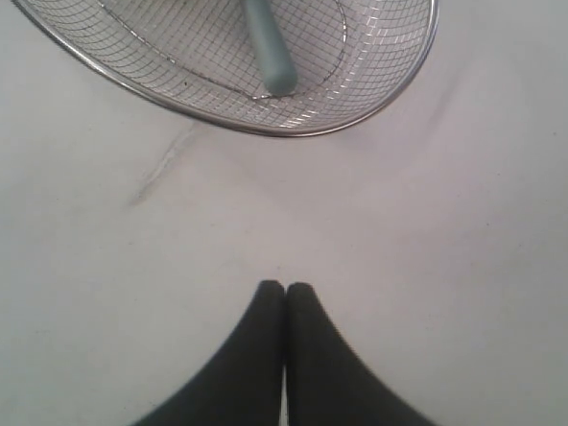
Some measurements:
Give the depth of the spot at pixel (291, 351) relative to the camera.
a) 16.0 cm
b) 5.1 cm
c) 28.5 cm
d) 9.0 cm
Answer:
d
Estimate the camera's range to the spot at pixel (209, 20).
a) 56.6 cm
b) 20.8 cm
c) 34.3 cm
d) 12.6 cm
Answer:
c
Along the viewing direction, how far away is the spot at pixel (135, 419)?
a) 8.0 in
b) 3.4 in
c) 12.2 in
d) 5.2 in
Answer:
c
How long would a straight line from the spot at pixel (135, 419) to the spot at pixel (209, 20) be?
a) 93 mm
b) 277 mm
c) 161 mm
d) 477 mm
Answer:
b
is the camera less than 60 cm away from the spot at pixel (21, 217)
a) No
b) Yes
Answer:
b
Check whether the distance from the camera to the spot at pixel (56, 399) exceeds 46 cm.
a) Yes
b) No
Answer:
b
